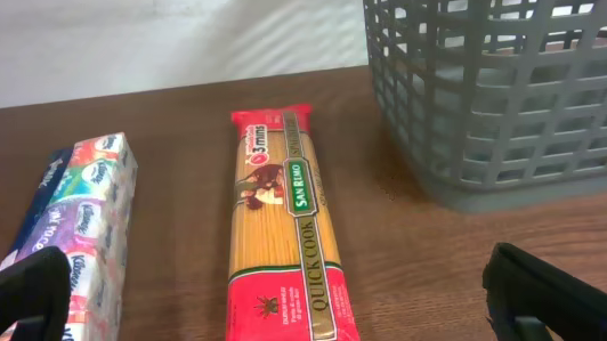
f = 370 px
### sideways move needed to align with the basket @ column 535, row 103? (Unit: cm) Roughly is fine. Leave out the unit. Use signs: + is right.
+17

### Please tell me how far I should go up or down in the tool frame to center on the orange spaghetti pack. (Unit: cm) Roughly is fine. Leave out the unit. Positive means up.
-13

### What is the projected distance from the fingertips to the basket along the approach direction? (Unit: cm) Roughly is fine. Leave out the unit.
18

### how far do the fingers have to go forward to get to the orange spaghetti pack
(Unit: cm) Roughly is fine. Leave out the unit.
11

